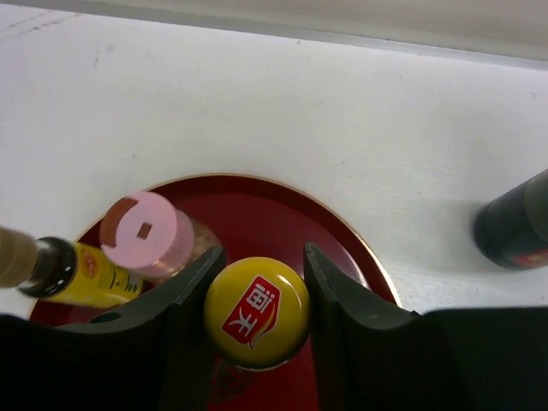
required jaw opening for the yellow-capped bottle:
3 centimeters
